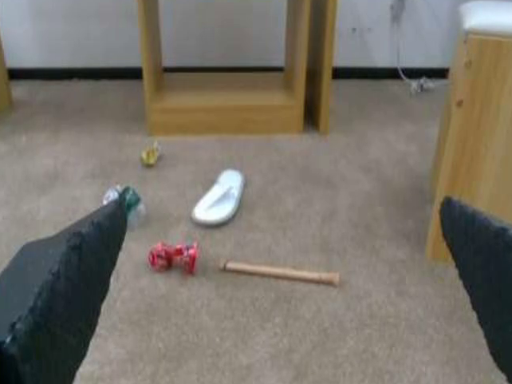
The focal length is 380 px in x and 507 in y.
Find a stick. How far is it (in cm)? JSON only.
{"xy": [280, 272], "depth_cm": 84.9}
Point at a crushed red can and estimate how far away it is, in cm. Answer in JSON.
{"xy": [172, 255], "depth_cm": 84.7}
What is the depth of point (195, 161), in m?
1.272
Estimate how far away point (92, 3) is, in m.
1.851
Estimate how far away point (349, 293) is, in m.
0.818
